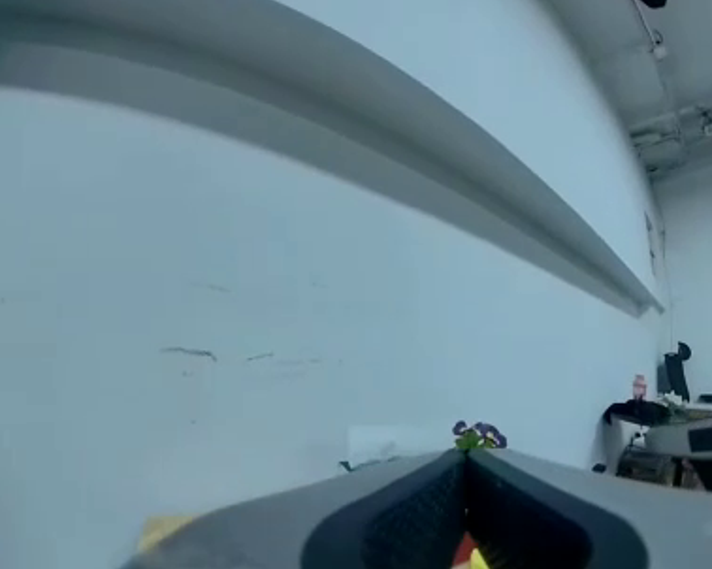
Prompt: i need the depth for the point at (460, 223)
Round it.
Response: Roughly 68 centimeters

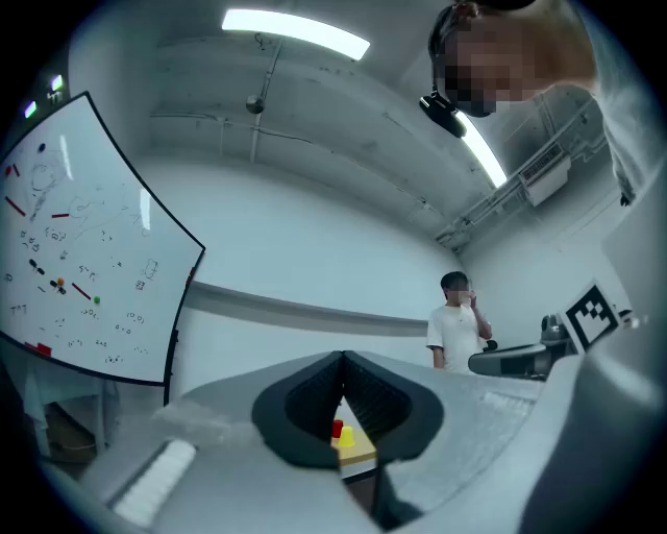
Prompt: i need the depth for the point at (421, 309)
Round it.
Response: Roughly 158 centimeters

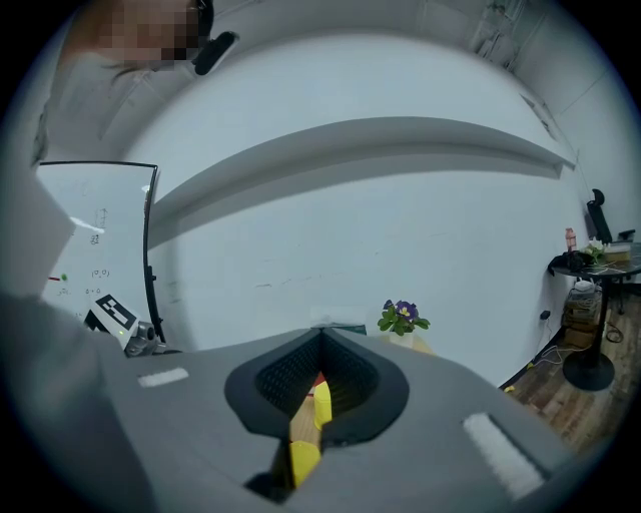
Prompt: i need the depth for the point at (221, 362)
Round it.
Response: Roughly 5 centimeters

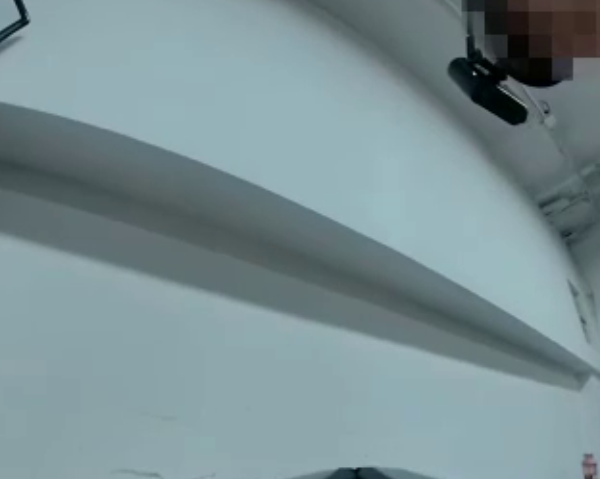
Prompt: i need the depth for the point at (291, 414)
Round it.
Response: Roughly 49 centimeters

